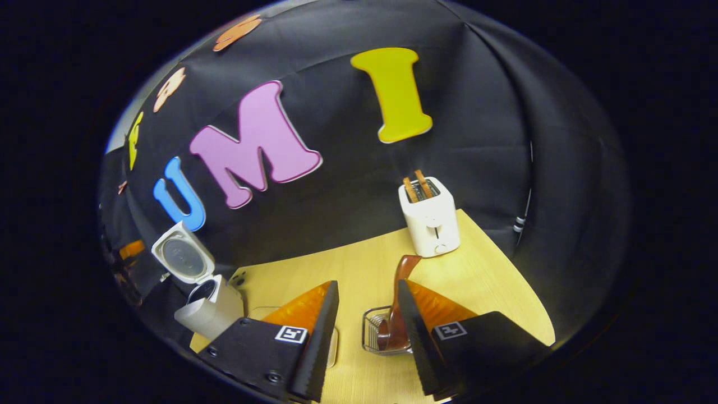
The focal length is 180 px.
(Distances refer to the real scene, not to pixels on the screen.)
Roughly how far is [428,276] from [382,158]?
0.364 metres

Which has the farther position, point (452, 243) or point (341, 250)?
point (341, 250)

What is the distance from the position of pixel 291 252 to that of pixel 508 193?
85.9 centimetres

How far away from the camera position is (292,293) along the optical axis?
0.496m

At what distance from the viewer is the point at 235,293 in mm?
445

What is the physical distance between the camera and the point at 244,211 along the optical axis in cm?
51.0

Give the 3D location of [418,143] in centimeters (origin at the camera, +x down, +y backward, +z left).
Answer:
(-19.9, -45.2, -16.3)

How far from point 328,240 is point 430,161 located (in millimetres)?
456

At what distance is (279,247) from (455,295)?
2.057 feet

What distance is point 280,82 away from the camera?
30.6cm

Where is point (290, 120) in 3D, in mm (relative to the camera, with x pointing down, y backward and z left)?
(-241, -371, 169)

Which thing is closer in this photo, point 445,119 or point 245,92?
point 245,92

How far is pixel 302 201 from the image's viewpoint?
52.1 centimetres

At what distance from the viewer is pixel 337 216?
57.4 cm

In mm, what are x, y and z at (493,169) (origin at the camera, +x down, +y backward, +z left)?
(-136, -446, -427)

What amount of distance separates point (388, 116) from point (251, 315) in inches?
31.83

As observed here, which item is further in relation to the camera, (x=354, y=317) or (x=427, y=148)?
(x=427, y=148)

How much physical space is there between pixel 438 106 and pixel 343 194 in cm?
39.8

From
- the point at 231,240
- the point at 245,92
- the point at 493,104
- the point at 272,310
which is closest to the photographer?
the point at 245,92

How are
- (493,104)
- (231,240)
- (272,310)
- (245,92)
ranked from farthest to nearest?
(231,240)
(272,310)
(493,104)
(245,92)

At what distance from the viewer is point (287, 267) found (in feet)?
2.112

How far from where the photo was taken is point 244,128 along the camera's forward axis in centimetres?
35.5

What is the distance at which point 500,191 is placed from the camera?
47.6 cm
